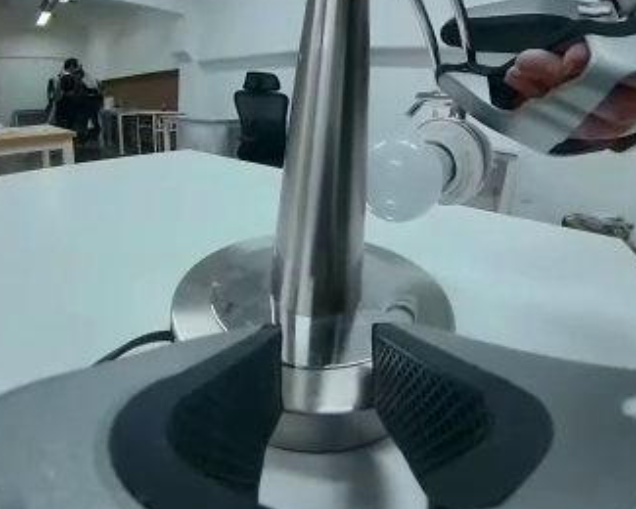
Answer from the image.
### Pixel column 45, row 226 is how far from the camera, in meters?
approx. 0.26 metres

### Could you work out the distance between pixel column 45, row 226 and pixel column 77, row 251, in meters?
approx. 0.09 metres

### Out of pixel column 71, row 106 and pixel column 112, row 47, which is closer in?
pixel column 71, row 106

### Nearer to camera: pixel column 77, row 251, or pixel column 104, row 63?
pixel column 77, row 251

